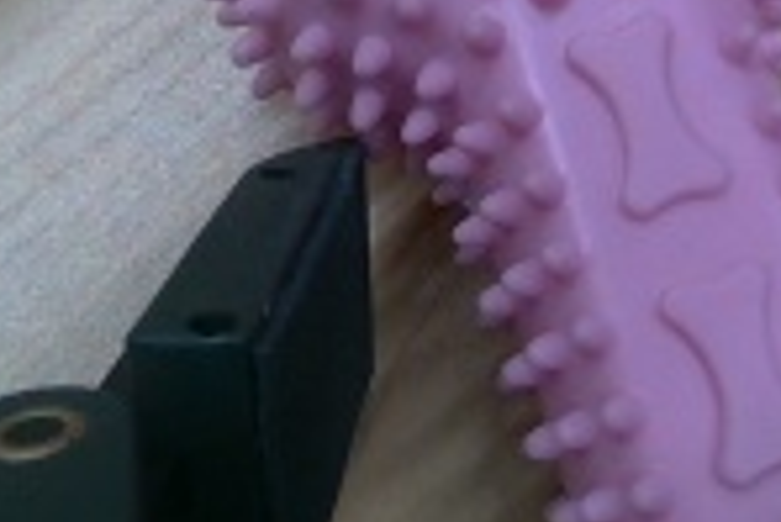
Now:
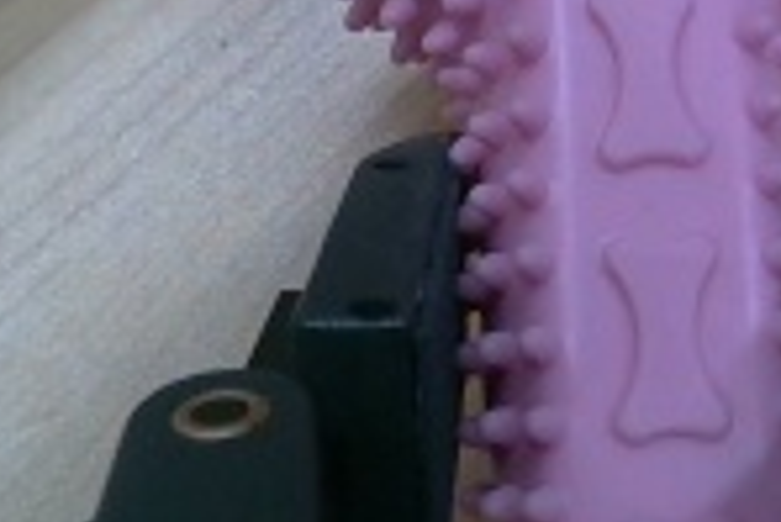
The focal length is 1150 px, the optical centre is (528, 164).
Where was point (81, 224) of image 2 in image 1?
[69, 182]
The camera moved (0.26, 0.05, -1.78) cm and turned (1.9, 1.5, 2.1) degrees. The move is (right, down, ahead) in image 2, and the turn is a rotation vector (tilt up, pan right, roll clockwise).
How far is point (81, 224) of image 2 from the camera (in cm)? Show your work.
Match in image 1: (69, 182)
Lens distortion: small
With the camera's turn undone = (69, 182) rotated by (-1.9, -1.5, -2.1) degrees = (35, 238)
Parallax in x = 35 - 81 = -46 px
Pixels from centre = 35 - 528 = -493 px
Depth = (focal length * move right - pixels from centre * move ahead) / parallax = (1150 * 0.26 - (-493) * (-1.78)) / (-46) = (299 - 877.54) / (-46) = -578.54 / (-46) = 12.6 cm
